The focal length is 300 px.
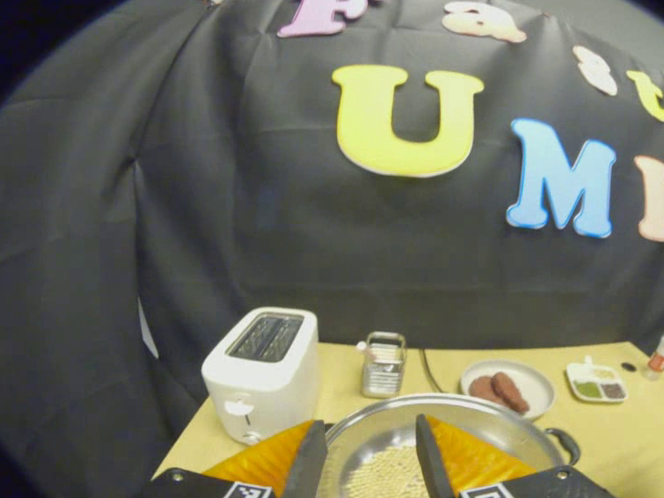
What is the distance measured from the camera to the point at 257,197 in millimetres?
659

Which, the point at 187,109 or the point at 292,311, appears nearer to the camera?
the point at 292,311

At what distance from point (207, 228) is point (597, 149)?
108.1 centimetres

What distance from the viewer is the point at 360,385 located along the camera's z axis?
0.529 metres

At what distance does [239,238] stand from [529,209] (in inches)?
27.88

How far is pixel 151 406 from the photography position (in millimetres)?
597

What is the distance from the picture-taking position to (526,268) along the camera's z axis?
0.609m

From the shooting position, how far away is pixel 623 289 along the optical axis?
55.6 centimetres

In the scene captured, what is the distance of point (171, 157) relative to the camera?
663 millimetres

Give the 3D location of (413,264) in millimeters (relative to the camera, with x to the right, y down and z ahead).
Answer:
(185, 39, 647)

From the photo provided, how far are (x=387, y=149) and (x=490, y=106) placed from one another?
0.294 meters

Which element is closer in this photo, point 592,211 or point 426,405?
point 426,405

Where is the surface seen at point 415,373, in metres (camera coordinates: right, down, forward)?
(0.177, 0.307, 0.560)

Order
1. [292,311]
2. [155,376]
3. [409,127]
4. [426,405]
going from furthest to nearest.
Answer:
[155,376] → [409,127] → [292,311] → [426,405]

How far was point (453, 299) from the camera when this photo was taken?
0.650 metres

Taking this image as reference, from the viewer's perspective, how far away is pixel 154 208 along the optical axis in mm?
693

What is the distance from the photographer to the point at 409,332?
67.9cm

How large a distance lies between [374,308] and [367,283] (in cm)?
7.3

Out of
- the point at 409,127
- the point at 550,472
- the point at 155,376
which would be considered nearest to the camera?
the point at 550,472

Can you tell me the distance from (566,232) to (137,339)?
3.871ft

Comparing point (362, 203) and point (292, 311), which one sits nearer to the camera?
point (292, 311)

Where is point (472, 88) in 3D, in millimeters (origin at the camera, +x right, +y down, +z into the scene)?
(308, -452, 541)

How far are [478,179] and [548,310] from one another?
1.478ft
